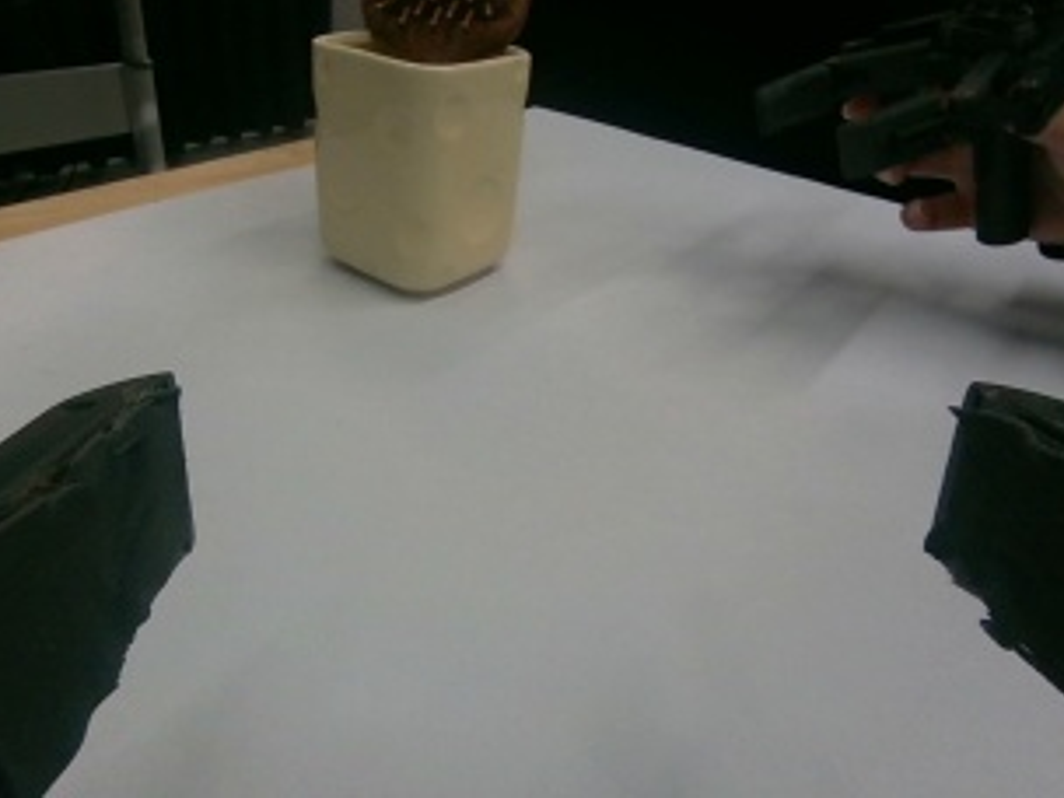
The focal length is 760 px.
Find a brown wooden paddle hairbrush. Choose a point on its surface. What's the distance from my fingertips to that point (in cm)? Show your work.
Where the fingertips would meet: at (554, 429), depth ≈ 11.4 cm
Brown wooden paddle hairbrush: at (446, 5), depth ≈ 32.9 cm
Forward = object depth - fingertip depth = 32.9 - 11.4 = 21.5 cm
Right of the fingertips ≈ -2.9 cm
Down from the fingertips ≈ -17.0 cm
Total distance = sqrt(forward^2 + right^2 + down^2) = sqrt(21.5^2 + (-2.9)^2 + (-17.0)^2) = 27.6 cm
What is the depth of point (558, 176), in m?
0.553
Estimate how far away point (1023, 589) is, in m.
0.077
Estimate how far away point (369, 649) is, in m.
0.206
